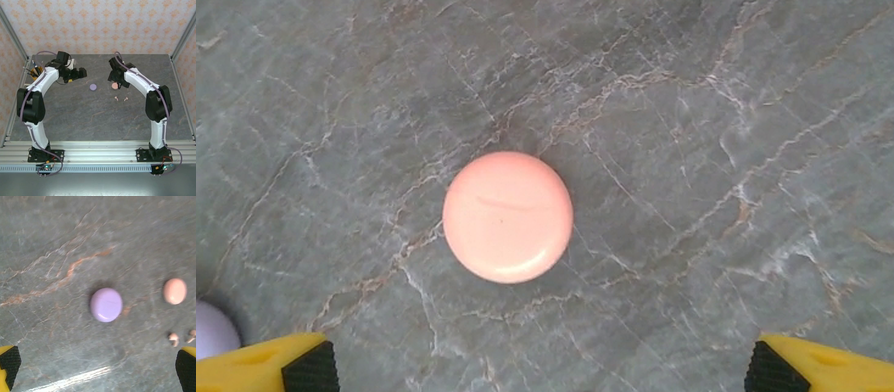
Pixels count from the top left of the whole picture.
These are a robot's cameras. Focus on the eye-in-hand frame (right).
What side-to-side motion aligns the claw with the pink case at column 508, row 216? 1.2 centimetres left
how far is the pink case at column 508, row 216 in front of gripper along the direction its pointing 8.0 centimetres
